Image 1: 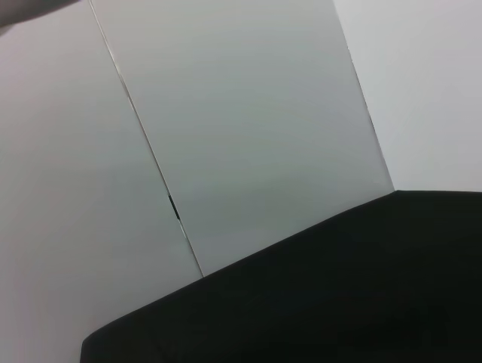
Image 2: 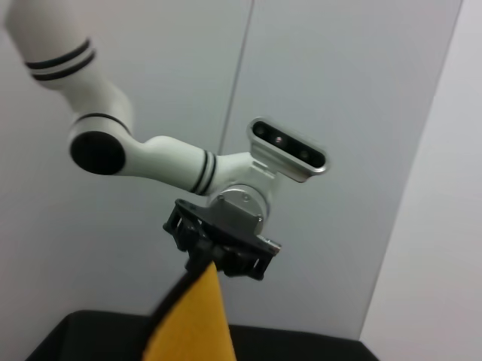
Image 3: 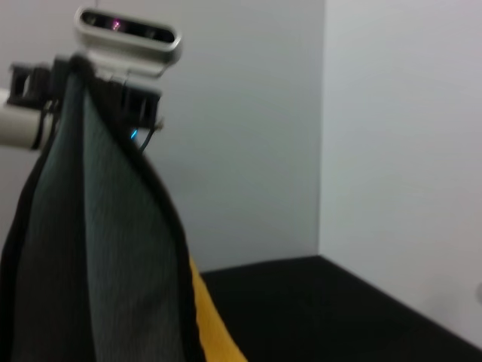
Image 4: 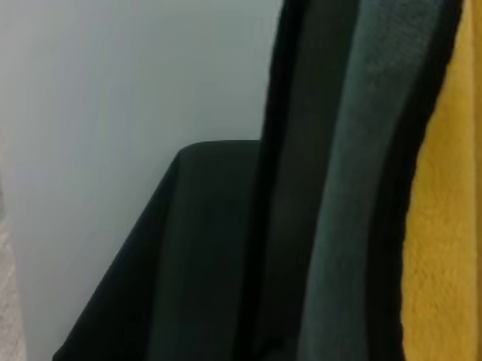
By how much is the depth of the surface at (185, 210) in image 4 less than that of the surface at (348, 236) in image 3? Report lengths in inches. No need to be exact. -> 7 in
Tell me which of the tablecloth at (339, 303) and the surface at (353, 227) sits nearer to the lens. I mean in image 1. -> the tablecloth at (339, 303)
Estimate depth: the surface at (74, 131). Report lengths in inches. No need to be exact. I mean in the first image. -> roughly 27 in
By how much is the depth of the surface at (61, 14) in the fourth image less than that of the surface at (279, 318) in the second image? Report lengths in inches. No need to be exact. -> 8 in
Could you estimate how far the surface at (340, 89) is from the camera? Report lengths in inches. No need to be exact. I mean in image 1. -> roughly 33 in
